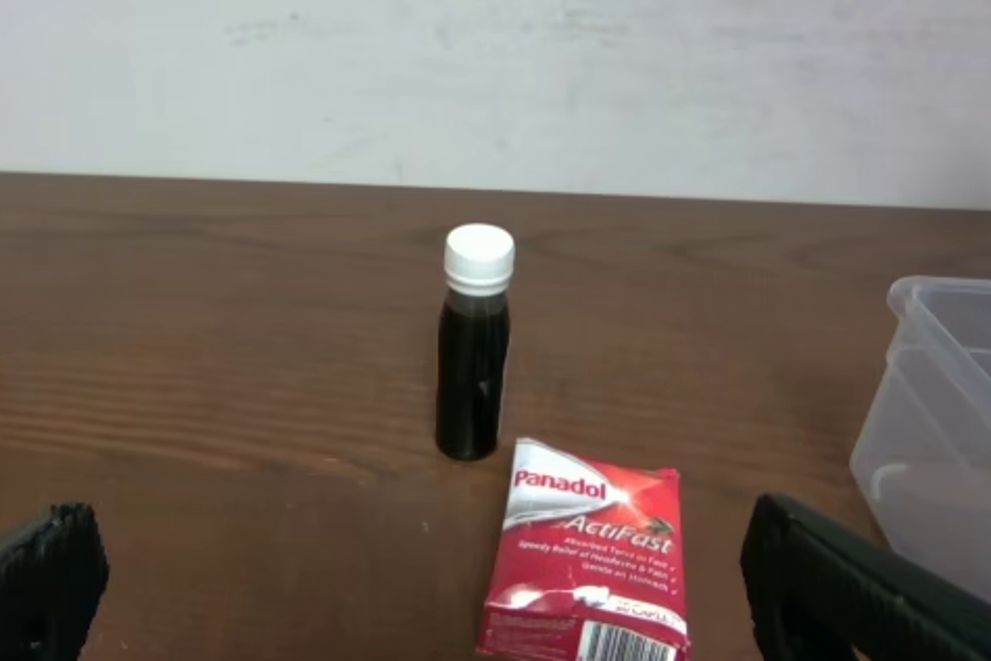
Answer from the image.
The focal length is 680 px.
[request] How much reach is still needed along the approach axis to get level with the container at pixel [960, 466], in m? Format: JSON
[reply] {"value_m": 0.126}
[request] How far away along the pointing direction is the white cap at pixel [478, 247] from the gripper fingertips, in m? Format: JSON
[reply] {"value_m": 0.196}
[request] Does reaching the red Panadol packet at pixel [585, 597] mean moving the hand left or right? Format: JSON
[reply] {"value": "right"}
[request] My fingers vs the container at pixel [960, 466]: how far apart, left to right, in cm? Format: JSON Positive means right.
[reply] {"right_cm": 20.6}
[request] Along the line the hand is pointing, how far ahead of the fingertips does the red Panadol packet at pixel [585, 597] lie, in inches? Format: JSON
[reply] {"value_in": 3.6}
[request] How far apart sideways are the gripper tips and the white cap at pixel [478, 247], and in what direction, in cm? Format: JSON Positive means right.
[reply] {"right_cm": 3.0}
